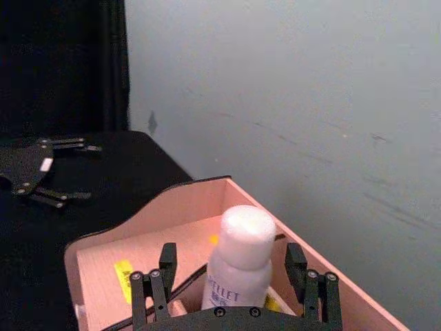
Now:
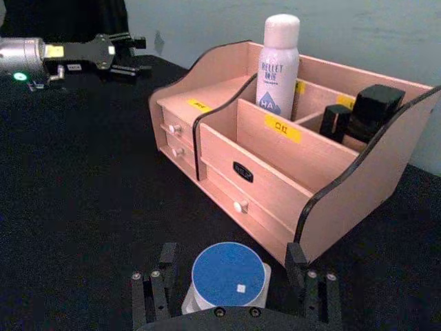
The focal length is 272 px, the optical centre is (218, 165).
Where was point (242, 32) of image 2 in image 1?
[232, 146]
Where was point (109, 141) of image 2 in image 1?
[21, 274]
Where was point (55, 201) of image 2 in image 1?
out of view
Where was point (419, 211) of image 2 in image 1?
out of view
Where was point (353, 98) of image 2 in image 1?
out of view
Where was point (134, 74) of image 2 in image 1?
[61, 204]
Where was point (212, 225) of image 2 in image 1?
out of view
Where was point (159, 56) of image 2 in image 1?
[151, 137]
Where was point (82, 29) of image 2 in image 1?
[78, 96]
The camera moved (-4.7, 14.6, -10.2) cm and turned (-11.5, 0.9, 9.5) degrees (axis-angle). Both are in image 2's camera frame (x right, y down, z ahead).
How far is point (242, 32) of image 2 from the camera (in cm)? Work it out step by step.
In image 1: (232, 146)
Lens distortion: small
With the camera's turn undone = (232, 146) rotated by (11.5, -0.9, -9.5) degrees = (220, 88)
Parallax in y = 88 - 32 = 56 px
Pixels from centre = 88 - 165 = -77 px
Depth = (focal length * move down - pixels from centre * move ahead) / parallax = (272 * 14.6 - (-77) * (-10.2)) / 56 = (3971.2 - 785.4) / 56 = 3185.8 / 56 = 56.9 cm
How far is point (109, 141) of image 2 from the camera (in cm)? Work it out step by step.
In image 1: (21, 274)
Lens distortion: small
With the camera's turn undone = (21, 274) rotated by (11.5, -0.9, -9.5) degrees = (43, 244)
Parallax in y = 244 - 141 = 103 px
Pixels from centre = 244 - 165 = 79 px
Depth = (focal length * move down - pixels from centre * move ahead) / parallax = (272 * 14.6 - 79 * (-10.2)) / 103 = (3971.2 - (-805.8)) / 103 = 4777 / 103 = 46.4 cm
